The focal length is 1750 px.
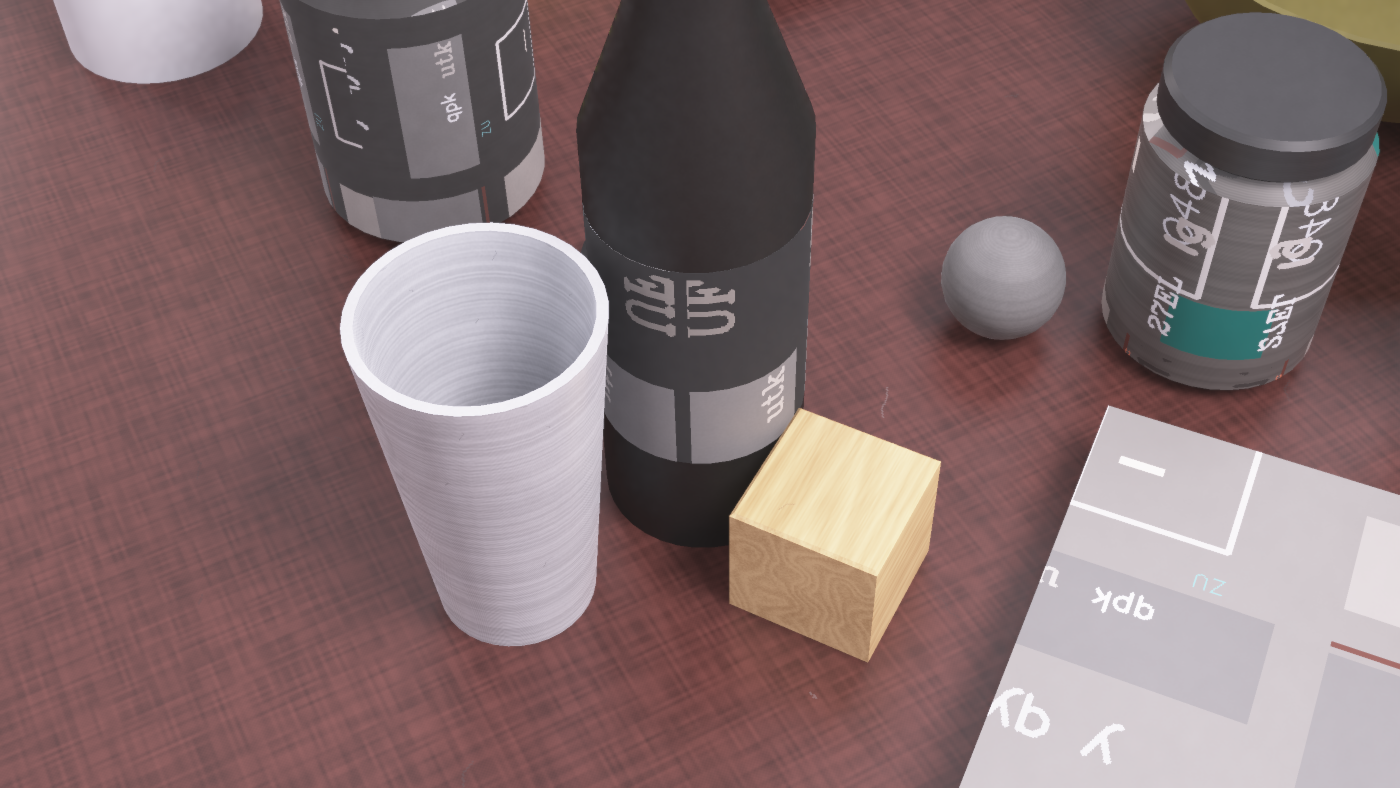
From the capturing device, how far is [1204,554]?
0.489m

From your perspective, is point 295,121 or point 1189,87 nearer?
point 1189,87

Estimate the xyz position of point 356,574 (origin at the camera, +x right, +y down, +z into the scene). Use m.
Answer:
(-0.101, 0.053, 0.516)

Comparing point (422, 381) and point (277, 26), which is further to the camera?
point (277, 26)

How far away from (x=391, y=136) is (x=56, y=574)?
17.1 centimetres

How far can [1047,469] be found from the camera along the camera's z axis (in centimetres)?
53.8

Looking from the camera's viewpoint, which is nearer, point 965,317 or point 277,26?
point 965,317

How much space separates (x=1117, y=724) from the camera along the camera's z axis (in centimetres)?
45.4

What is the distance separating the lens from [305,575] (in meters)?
0.516

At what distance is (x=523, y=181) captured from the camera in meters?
0.605

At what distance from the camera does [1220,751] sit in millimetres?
448

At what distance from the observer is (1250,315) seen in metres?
0.525

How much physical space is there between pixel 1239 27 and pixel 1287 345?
0.326 ft

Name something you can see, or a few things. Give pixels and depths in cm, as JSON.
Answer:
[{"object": "block", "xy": [832, 533], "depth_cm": 46.9}, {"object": "ball", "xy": [1003, 278], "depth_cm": 54.5}]

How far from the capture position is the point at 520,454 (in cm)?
42.4

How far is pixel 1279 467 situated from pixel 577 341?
0.210m

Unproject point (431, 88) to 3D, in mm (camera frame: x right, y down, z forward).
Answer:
(-85, -97, 552)

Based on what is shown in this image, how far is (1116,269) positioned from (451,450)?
0.787ft
